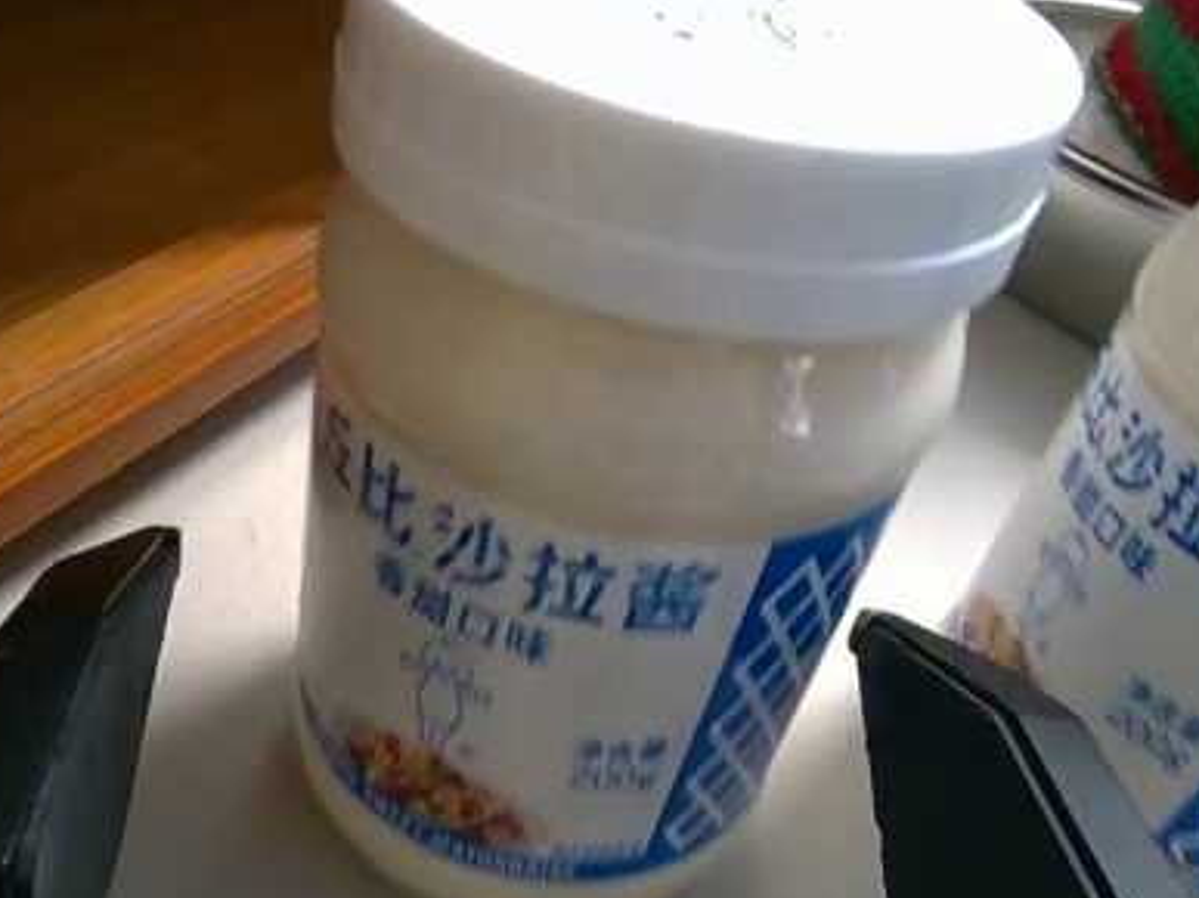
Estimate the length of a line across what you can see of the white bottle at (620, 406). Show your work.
True size ≈ 5.2 cm
Edge pixels: (321, 367), (923, 447)
Size in pixels = √((923 − 321)² + (447 − 367)²) = 607 px
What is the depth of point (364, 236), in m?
0.100
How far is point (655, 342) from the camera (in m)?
0.090
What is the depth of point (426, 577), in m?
0.108
